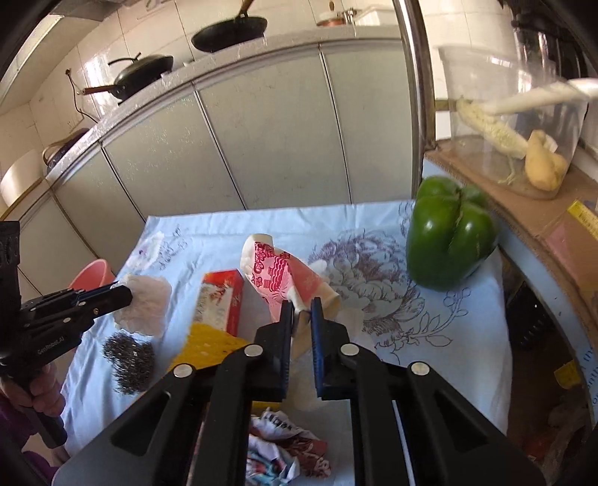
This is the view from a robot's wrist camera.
1. From where this photo was taken, how far away is the green pepper at pixel (449, 239)? Round it. Use a full sentence.
The estimated depth of the green pepper at pixel (449, 239) from the camera is 13 cm.
2. Which is nearest the camera out of the bag at pixel (144, 307) and the spot at pixel (273, 360)? Use a full sentence.
When the bag at pixel (144, 307) and the spot at pixel (273, 360) are compared by distance to the camera, the closer is the spot at pixel (273, 360).
3. Which of the spot at pixel (471, 181) and the crushed pink-and-white paper cup at pixel (280, 269) is the camera farther from? Use a full sentence.
Comparing the spot at pixel (471, 181) with the crushed pink-and-white paper cup at pixel (280, 269), the object at greater depth is the spot at pixel (471, 181).
4. From the camera's point of view, is the spot at pixel (251, 296) or the spot at pixel (347, 310) farther away? Use a full sentence.
Between the spot at pixel (347, 310) and the spot at pixel (251, 296), the one lying at greater depth is the spot at pixel (251, 296).
5. Give an estimate of the distance between the spot at pixel (225, 86) and the green pepper at pixel (449, 239). Round it. Use a full sentence.
Between the spot at pixel (225, 86) and the green pepper at pixel (449, 239), the distance is 69 cm.
